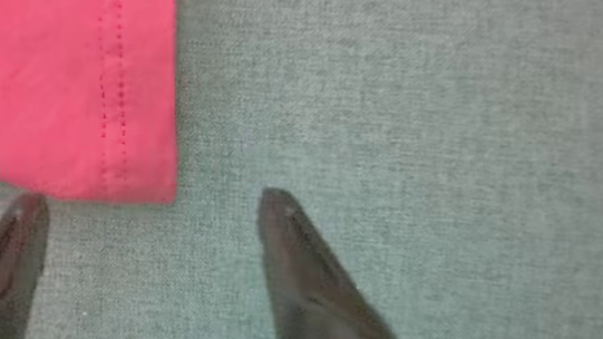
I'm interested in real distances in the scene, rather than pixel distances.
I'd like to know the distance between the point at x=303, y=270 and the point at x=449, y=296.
Approx. 7.6 cm
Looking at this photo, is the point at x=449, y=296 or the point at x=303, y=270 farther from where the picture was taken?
The point at x=449, y=296
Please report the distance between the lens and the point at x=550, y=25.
Approx. 16.2 cm
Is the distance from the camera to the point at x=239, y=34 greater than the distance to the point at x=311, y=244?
Yes
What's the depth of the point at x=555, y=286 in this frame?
Approx. 15.9 cm
